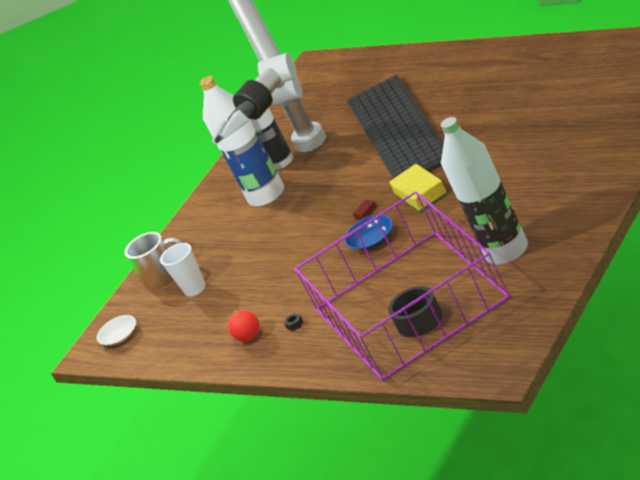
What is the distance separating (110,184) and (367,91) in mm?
1792

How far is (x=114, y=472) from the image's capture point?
4.821m

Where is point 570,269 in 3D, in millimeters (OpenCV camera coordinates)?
(467, 55, 3597)

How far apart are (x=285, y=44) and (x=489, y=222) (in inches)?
108.07

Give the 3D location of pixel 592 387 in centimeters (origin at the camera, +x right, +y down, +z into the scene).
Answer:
(61.2, 33.1, 433.5)

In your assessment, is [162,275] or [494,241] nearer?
[494,241]

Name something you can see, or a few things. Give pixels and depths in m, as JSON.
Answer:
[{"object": "block", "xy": [364, 209], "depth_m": 4.019}, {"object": "bottle", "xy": [481, 195], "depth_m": 3.609}]

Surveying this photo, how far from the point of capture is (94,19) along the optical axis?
7.072 meters

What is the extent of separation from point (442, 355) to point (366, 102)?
978mm

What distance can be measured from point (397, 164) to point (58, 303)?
1772mm

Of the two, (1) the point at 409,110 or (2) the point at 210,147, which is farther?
(2) the point at 210,147

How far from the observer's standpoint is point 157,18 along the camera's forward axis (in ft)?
22.483

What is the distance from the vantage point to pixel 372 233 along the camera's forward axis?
395.9 centimetres

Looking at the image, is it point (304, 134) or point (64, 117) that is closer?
point (304, 134)

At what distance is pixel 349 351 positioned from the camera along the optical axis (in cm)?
367.8

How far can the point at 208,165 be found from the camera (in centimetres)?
586.0

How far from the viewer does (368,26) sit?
614.8 centimetres

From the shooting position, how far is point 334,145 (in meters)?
4.310
